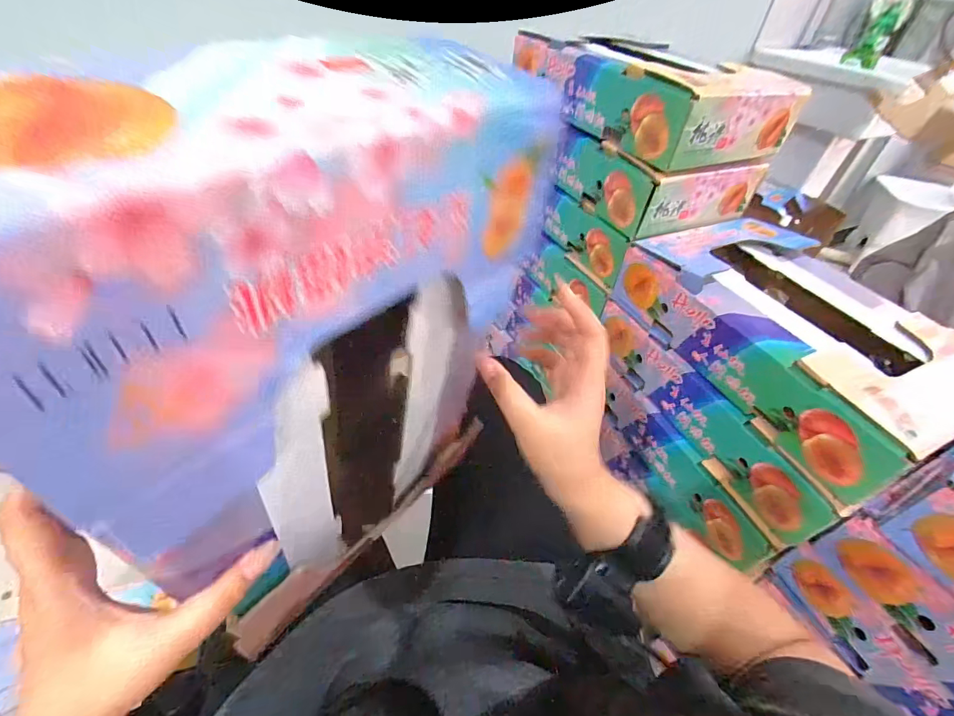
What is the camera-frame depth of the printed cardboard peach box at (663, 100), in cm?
69.6
